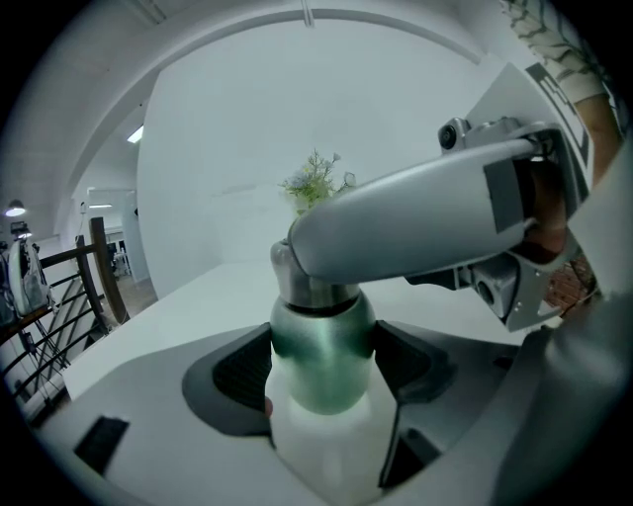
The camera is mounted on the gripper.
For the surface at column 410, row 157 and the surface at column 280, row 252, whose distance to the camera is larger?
The surface at column 410, row 157
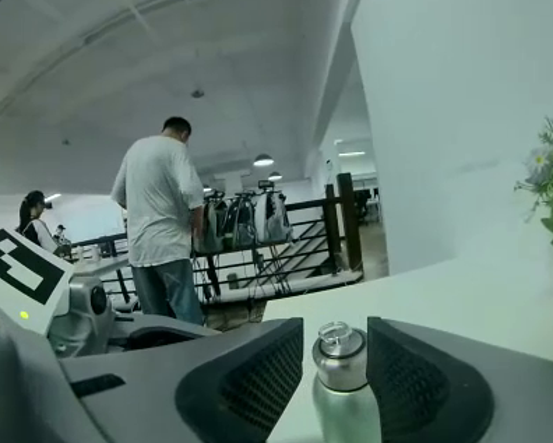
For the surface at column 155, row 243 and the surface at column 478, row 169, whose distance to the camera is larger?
The surface at column 155, row 243
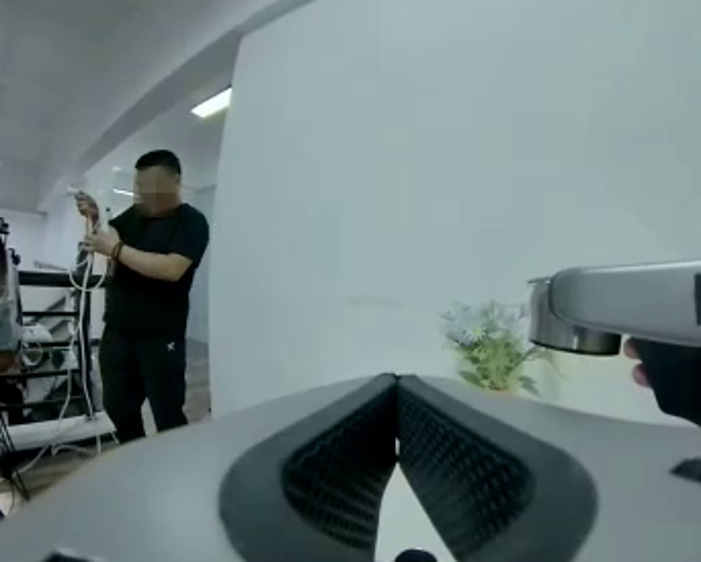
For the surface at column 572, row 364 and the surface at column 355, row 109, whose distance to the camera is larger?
The surface at column 355, row 109
